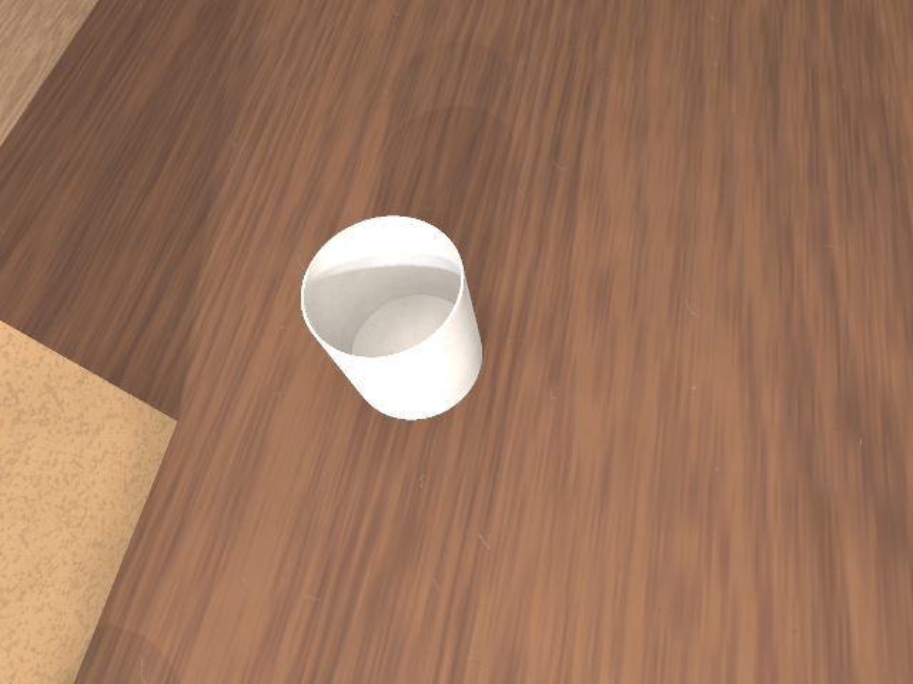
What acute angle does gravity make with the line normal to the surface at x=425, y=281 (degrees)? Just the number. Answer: 90
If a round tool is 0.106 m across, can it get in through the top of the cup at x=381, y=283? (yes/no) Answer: No.
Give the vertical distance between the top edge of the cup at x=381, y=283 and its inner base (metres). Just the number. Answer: 0.068
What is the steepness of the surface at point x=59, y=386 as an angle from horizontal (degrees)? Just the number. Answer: 90
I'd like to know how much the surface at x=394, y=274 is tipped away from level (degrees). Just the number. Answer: 90
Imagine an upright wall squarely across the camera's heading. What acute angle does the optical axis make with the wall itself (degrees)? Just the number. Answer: 27
